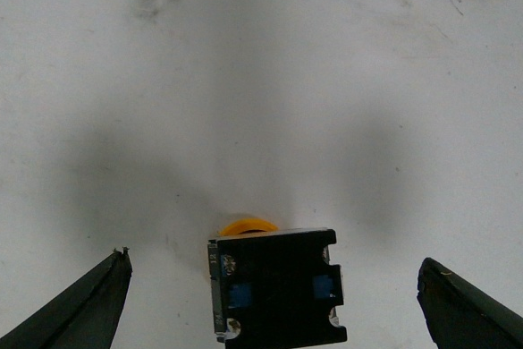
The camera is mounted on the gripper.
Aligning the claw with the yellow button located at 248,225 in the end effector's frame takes 0.4 cm left and 2.9 cm down.
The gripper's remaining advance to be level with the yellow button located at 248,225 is 5.2 cm.
